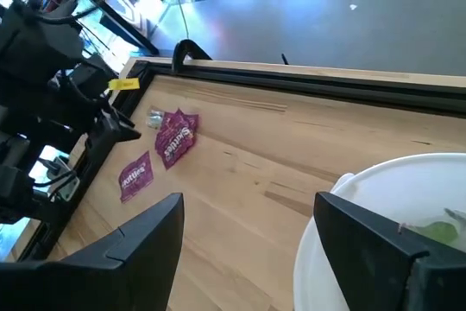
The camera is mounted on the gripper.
Question: In the image from the wrist camera, what shift lines the gripper up on the green sweet @ (440, 231), in meters?
Answer: right 0.144 m, down 0.067 m

Question: How deep is the green sweet @ (440, 231) relative to the fingertips, in the gripper's pointing direction, in meters?
Answer: 0.073 m

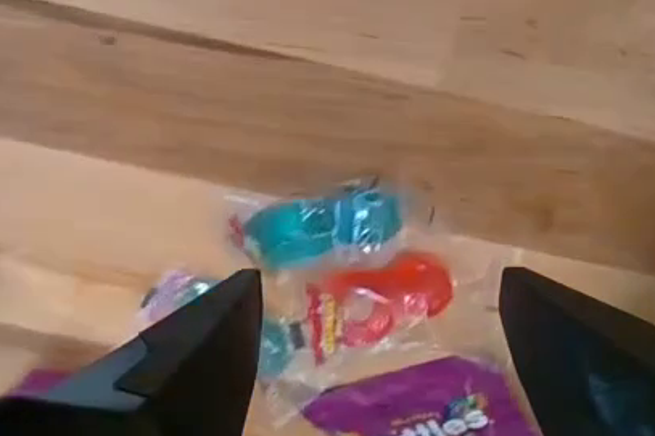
Question: In the image from the wrist camera, what shift lines the gripper up on the purple packet, in meters?
Answer: right 0.017 m, down 0.102 m

Question: How deep is the purple packet relative to the fingertips, in the gripper's pointing direction, in meters?
Answer: 0.068 m

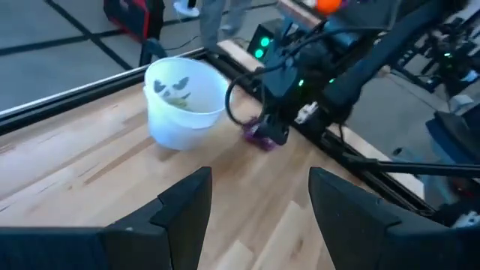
Question: How deep is the white bucket @ (184, 101) relative to the fingertips, in the gripper's pointing direction, in meters?
Answer: 0.394 m

